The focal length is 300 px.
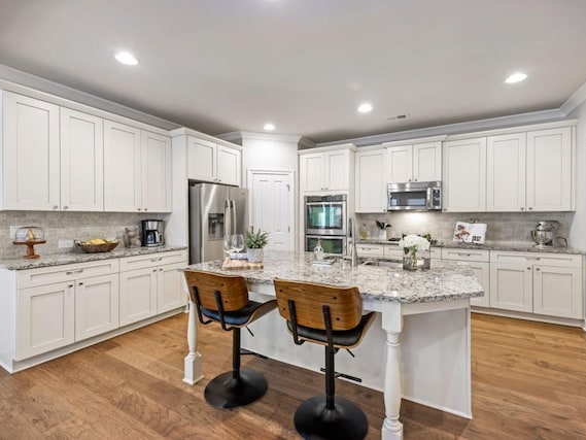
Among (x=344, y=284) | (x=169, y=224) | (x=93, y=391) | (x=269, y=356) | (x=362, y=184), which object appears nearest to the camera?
(x=344, y=284)

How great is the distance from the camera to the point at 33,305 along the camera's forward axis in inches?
98.9

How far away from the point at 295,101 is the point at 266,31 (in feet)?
4.43

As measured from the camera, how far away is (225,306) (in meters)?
1.87

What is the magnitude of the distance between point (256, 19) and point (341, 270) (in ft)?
6.13

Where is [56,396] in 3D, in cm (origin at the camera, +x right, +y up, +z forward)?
(-169, -126, 213)

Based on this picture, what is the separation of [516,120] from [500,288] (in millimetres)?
2294

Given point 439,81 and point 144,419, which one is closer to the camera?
point 144,419

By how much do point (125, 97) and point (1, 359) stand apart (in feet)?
9.15

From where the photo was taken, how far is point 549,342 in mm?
2950

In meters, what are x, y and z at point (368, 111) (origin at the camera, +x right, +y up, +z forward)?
(0.99, 1.43, 3.88)

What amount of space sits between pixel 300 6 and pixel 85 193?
2758 mm

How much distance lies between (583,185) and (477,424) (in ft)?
10.2

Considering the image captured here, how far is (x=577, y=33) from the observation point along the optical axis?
2181mm

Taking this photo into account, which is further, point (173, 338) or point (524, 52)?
point (173, 338)

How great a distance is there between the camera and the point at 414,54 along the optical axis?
248 centimetres

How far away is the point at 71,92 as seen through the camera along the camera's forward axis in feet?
10.4

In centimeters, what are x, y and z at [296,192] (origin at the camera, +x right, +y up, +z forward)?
(6, 48, 502)

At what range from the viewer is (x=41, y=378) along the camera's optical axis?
2360 mm

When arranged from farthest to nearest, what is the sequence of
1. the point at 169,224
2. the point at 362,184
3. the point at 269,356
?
the point at 362,184
the point at 169,224
the point at 269,356

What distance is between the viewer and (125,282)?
127 inches

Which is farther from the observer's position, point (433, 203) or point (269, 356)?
point (433, 203)

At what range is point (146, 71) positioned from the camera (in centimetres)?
279
